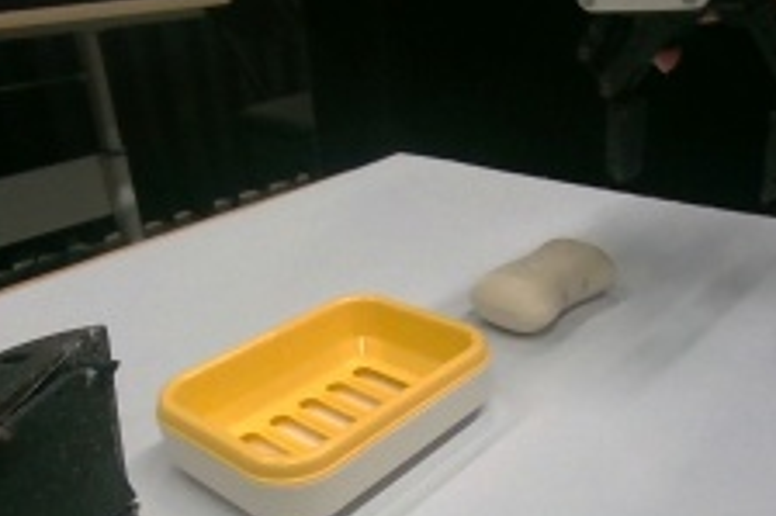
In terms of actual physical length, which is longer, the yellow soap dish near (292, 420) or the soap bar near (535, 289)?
yellow soap dish

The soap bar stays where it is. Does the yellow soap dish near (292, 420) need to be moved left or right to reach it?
right

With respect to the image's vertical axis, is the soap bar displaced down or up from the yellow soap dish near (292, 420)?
up

